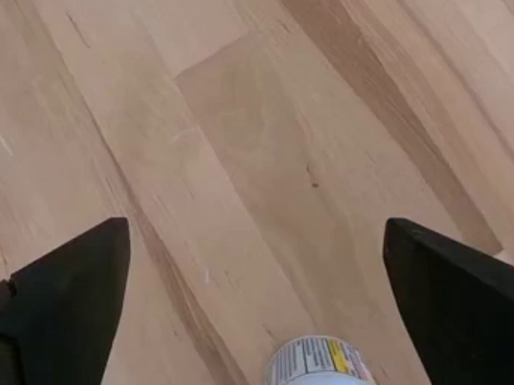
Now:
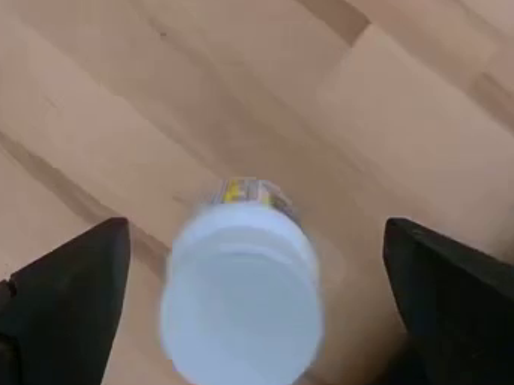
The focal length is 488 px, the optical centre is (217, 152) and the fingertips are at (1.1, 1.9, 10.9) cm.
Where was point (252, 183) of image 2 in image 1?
[351, 352]
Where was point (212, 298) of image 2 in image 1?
out of view
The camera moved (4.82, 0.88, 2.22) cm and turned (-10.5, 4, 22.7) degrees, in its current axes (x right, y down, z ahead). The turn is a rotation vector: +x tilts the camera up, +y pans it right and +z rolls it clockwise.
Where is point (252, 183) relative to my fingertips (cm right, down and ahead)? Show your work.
In image 1: (351, 352)
Lens distortion: small
Without the rotation = (351, 352) rotated by (10.5, -4, -22.7) degrees = (356, 198)
Parallax in x = 356 − 252 = 104 px
Pixels from centre = 356 − 217 = 139 px
Depth = (focal length × move right − pixels from centre × move ahead) / parallax = (488 × 4.82 − 139 × 2.22) / 104 = (2352.16 − 308.58) / 104 = 2043.58 / 104 = 19.6 cm
Right of the camera = (x − centre x) × depth / focal length = (252 − 217) × 19.6 / 488 = 1.4 cm
Down from the camera = (y − centre y) × depth / focal length = (183 − 152) × 19.6 / 488 = 1.2 cm
From the fingertips = (right, down, depth) − fingertips = (1.4, 1.2, 19.6) − (1.1, 1.9, 10.9) = (0.3, -0.7, 8.7) cm
Is that point where the fingertips would close? no
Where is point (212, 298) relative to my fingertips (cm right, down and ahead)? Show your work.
In image 1: out of view, so can't triangulate
Depth by eye ≈ 13.3 cm
Right of the camera = (x − centre x) × depth / focal length = (212 − 217) × 13.3 / 488 = -0.1 cm
Down from the camera = (y − centre y) × depth / focal length = (298 − 152) × 13.3 / 488 = 4.0 cm
From the fingertips = (right, down, depth) − fingertips = (-0.1, 4.0, 13.3) − (1.1, 1.9, 10.9) = (-1.2, 2.1, 2.4) cm
Is that point where the fingertips would close? no
